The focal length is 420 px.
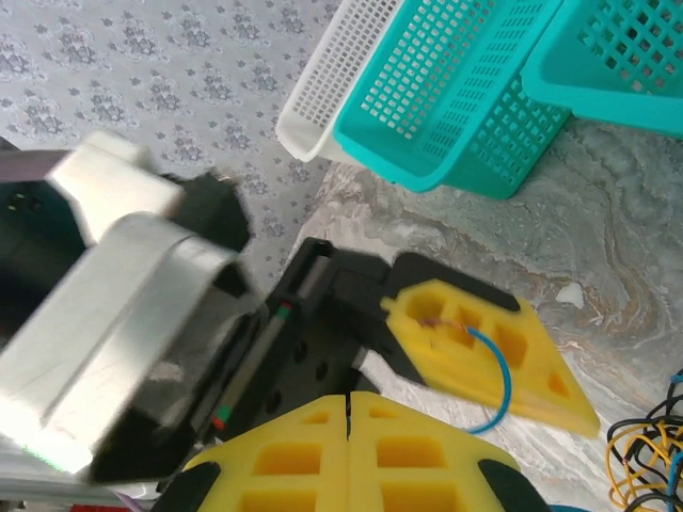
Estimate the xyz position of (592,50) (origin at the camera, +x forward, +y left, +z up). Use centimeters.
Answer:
(27.8, -16.8, 13.9)

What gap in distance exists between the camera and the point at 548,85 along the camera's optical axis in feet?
0.842

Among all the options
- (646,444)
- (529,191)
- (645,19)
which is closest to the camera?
(646,444)

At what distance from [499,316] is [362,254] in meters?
0.047

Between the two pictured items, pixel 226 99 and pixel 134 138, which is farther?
pixel 226 99

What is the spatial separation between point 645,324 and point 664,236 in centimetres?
6.0

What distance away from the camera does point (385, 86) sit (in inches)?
20.15

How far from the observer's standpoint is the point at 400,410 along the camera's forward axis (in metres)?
0.081

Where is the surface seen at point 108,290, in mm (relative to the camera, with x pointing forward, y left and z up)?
(69, 39, -6)

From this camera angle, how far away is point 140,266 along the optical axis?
7.1 cm

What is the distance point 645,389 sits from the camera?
0.806 feet

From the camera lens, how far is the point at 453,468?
0.201ft

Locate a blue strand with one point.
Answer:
[507,388]

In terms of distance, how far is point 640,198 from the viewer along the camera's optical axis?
29.0cm

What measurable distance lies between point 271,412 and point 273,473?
0.185 ft

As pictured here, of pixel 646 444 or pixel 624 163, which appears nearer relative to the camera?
pixel 646 444

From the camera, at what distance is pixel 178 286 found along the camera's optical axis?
7.2 cm

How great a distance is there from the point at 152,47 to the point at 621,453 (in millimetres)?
761
